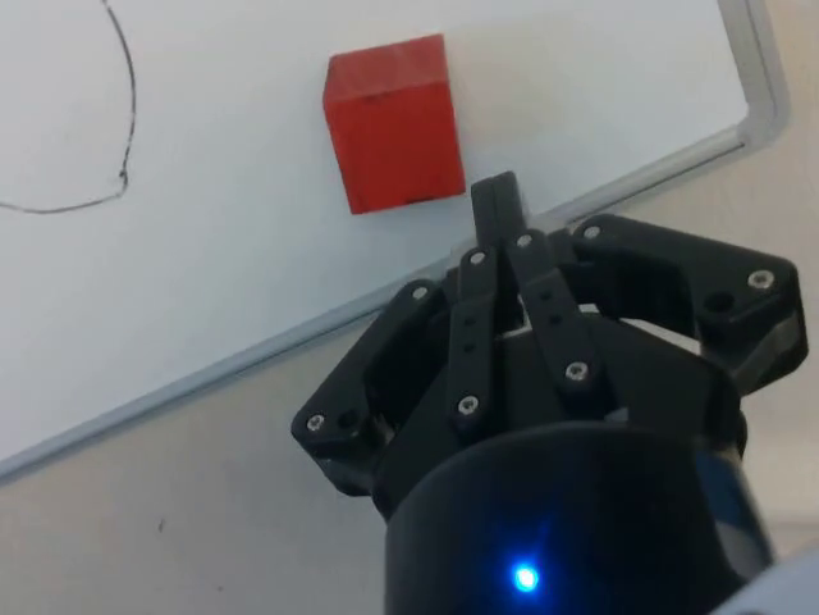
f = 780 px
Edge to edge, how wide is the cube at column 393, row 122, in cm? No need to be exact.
5
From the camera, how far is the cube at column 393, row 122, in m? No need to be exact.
0.30
